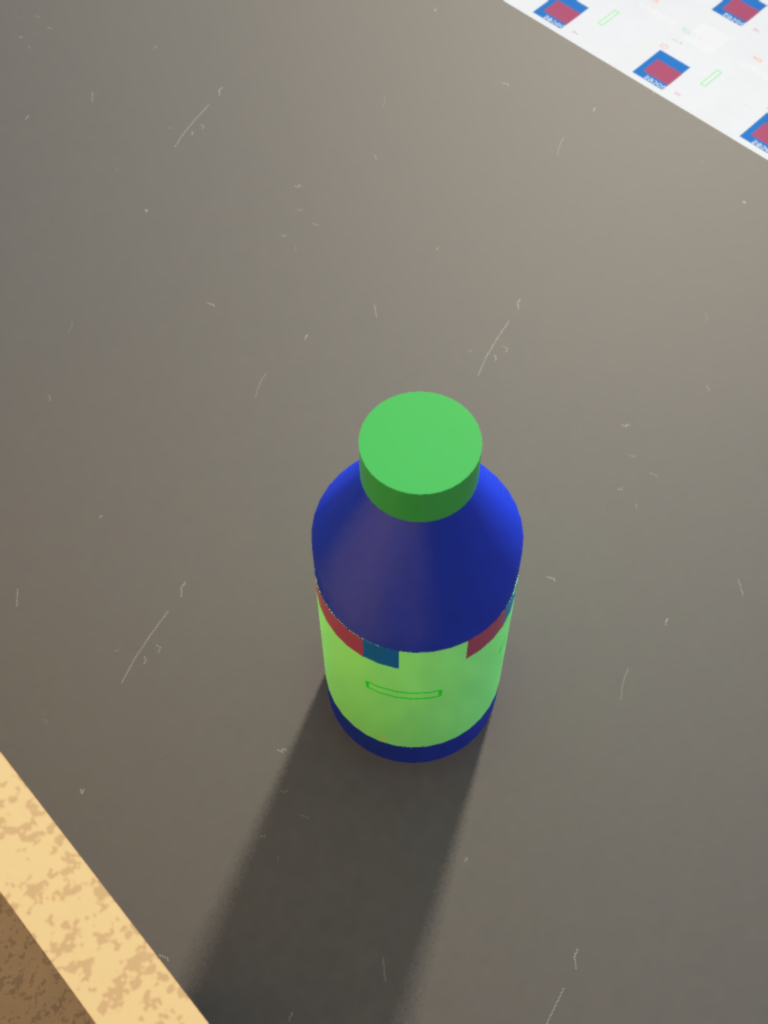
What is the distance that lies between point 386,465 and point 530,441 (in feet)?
0.618

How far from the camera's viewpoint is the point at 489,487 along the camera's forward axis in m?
0.333

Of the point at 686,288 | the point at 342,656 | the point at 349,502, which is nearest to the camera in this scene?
the point at 349,502

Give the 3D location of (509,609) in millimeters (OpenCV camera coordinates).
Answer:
(35, 28, 360)

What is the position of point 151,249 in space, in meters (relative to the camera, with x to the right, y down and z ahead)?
(-0.098, -0.110, 0.535)

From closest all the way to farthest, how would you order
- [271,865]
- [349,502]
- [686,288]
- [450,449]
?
[450,449] → [349,502] → [271,865] → [686,288]

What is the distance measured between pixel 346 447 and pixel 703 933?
0.695 feet

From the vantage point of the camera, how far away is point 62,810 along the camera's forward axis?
412mm

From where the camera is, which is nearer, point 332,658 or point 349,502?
point 349,502

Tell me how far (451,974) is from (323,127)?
1.205 feet

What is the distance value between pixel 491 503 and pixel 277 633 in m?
0.138

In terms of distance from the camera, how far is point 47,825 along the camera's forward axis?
186 millimetres

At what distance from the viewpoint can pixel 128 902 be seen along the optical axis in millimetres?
397

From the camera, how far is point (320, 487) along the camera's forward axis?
0.475 meters

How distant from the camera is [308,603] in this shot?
450mm

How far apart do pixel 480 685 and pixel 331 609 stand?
6.1cm

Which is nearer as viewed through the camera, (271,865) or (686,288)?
(271,865)

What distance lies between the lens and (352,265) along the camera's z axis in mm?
530

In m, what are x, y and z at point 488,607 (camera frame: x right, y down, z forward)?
(0.028, 0.025, 0.336)

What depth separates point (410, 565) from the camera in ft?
1.057

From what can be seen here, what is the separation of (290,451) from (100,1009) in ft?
1.059

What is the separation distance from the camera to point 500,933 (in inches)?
15.41
